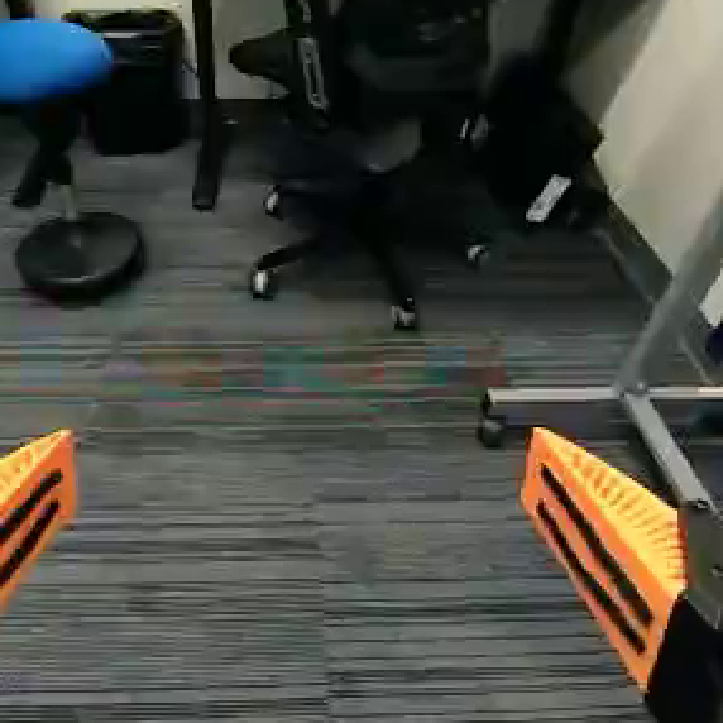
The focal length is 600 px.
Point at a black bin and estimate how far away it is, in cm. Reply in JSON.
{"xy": [137, 115], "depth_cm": 200.1}
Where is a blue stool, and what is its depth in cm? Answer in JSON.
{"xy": [29, 69], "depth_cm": 113.5}
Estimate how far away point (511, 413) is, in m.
1.208
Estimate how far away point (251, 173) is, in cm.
201.3
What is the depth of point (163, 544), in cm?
103.9
